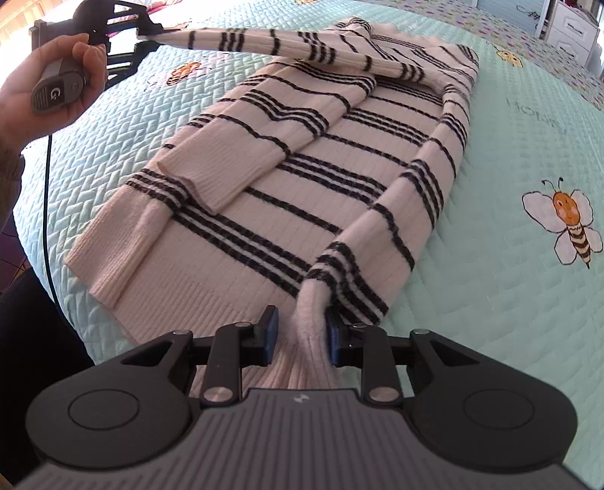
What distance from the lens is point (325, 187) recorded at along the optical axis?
0.21 metres

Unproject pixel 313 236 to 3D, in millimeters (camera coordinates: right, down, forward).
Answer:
(7, -7, 192)

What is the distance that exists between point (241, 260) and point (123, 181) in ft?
0.57

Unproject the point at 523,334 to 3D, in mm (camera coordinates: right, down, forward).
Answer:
(164, 66, 154)

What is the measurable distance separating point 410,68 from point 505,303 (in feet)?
0.92

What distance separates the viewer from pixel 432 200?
0.605 ft

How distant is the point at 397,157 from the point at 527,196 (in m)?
0.15

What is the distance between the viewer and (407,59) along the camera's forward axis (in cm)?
33.5

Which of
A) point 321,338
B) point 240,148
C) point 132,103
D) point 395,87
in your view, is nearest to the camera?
point 321,338

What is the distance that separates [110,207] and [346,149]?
212mm

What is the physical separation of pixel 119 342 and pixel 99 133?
1.026ft

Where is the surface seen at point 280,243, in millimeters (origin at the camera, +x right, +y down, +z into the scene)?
(-15, -1, 191)

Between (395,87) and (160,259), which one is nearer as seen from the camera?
(160,259)

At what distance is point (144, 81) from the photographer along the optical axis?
15.05 inches

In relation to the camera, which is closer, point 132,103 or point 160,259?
point 160,259

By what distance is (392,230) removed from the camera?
0.17m

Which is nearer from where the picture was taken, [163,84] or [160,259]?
[160,259]

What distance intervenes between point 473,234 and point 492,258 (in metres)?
0.03

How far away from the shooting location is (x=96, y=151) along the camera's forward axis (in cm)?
28.3

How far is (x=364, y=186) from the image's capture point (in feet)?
0.69

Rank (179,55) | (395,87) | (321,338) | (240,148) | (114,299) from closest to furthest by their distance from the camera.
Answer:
(321,338), (114,299), (240,148), (395,87), (179,55)

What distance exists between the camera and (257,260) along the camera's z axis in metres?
0.18

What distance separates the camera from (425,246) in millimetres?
196
